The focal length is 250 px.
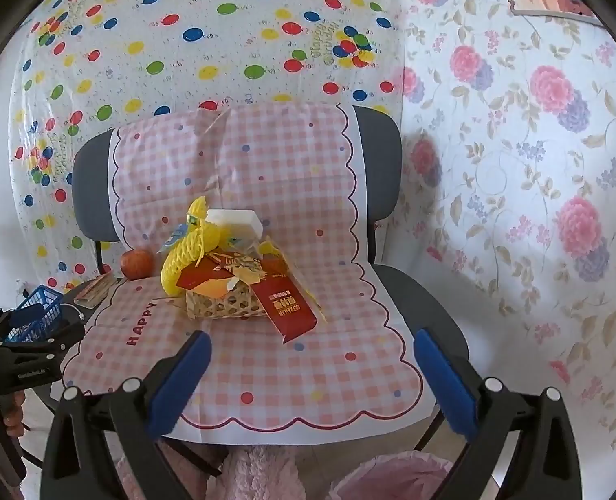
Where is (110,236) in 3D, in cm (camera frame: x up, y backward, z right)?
(4.0, -47.6, -48.5)

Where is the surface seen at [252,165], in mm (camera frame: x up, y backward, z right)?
(169, -474, -111)

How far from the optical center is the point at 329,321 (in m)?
0.385

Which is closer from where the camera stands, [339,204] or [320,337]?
[320,337]

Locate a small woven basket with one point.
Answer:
[223, 305]

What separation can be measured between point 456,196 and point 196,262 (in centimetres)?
62.1

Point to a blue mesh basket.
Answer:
[51, 315]

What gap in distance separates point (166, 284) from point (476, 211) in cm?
67.1

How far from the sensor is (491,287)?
1.586 ft

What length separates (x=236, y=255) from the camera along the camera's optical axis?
41.5 centimetres

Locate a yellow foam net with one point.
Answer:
(186, 254)

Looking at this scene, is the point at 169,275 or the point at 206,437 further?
the point at 169,275

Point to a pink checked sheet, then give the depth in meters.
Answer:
[271,376], 0.285 meters

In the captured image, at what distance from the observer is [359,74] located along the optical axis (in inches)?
24.19

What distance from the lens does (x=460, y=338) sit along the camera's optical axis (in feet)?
1.080

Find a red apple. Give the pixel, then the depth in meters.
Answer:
(137, 264), 0.466 meters

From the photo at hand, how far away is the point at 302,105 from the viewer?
48.3cm

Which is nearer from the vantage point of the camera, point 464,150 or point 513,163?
point 513,163

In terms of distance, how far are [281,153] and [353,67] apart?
16.41 inches

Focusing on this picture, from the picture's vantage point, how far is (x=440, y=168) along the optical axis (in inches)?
24.01

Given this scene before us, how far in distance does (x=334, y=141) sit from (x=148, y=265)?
494 millimetres

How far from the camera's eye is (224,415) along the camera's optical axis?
0.777ft

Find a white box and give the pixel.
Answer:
[235,219]
